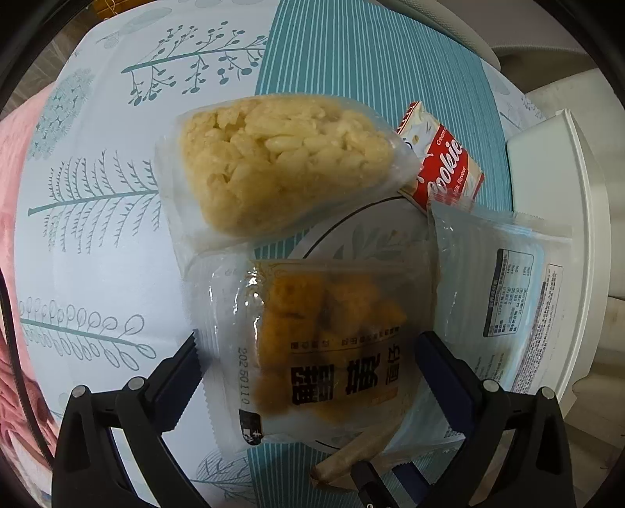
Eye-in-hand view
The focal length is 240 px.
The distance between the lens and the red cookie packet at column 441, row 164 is 11.8 centimetres.
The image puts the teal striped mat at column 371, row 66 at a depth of 11.4 centimetres.
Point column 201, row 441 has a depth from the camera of 11.1 centimetres.
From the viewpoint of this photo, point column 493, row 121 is 14.2 centimetres away.
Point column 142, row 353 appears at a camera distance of 10.1 centimetres.
